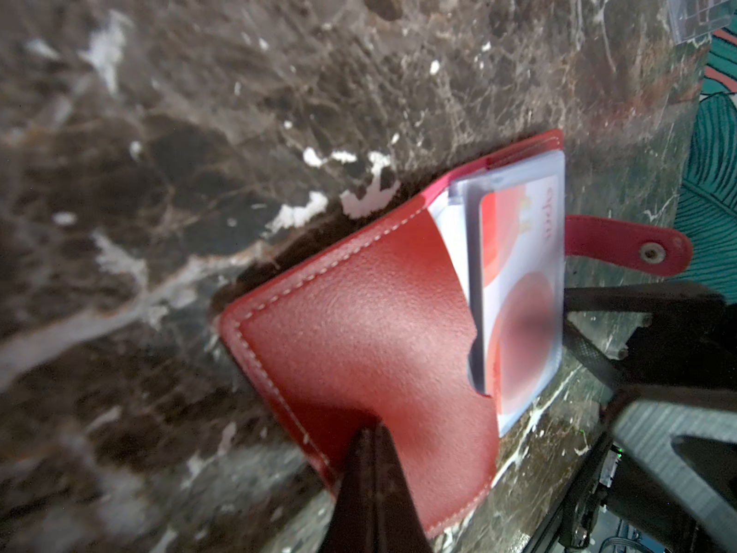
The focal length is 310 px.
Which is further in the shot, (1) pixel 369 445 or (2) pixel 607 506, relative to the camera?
(2) pixel 607 506

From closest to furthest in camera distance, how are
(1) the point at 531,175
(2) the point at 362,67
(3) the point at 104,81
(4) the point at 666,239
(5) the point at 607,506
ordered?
1. (3) the point at 104,81
2. (2) the point at 362,67
3. (1) the point at 531,175
4. (4) the point at 666,239
5. (5) the point at 607,506

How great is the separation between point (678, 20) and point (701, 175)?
12.98 inches

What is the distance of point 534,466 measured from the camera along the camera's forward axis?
22.0 cm

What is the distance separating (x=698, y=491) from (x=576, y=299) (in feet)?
0.253

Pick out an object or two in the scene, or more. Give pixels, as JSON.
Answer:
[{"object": "white credit card", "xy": [524, 307]}]

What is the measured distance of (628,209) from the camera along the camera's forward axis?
0.262 m

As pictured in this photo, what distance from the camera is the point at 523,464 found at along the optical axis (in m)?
0.203

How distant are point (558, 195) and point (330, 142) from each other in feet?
0.325

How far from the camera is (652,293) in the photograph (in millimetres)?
147

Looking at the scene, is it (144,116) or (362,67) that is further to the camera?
(362,67)

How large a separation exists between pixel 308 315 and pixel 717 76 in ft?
2.218

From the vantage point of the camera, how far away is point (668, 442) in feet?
0.296

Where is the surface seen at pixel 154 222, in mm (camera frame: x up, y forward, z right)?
(9, 56, -38)

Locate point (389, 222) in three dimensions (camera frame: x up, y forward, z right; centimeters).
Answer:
(1.4, 8.2, 0.6)

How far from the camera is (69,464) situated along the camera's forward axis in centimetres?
5.5

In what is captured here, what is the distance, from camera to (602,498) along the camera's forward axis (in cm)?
32.9

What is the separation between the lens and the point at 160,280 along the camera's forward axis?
0.058m
